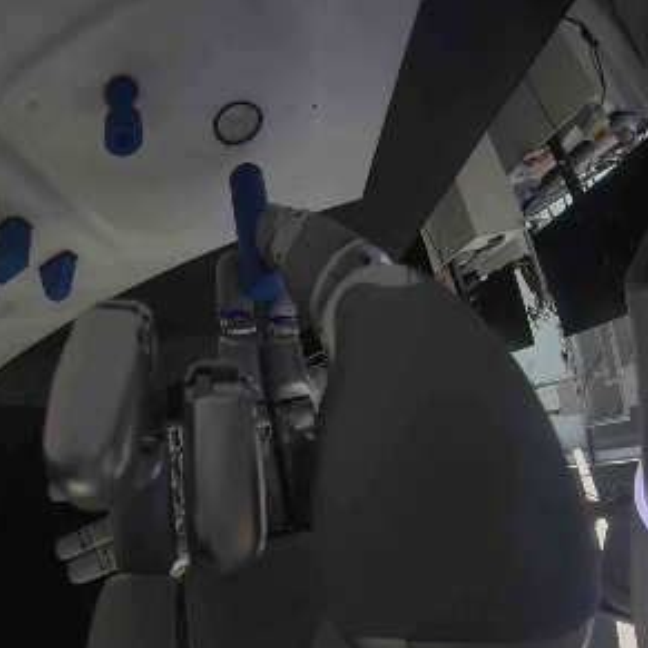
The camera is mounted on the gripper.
Estimate the camera's range to the spot at 312,70.
a. 11.5 centimeters
b. 18.0 centimeters
c. 28.0 centimeters
a. 11.5 centimeters
Estimate the camera's range to the spot at 112,203.
a. 12.7 centimeters
b. 49.3 centimeters
c. 25.0 centimeters
a. 12.7 centimeters
Estimate the camera's range to the spot at 577,321.
a. 45.9 centimeters
b. 155.9 centimeters
c. 84.6 centimeters
d. 24.9 centimeters
c. 84.6 centimeters
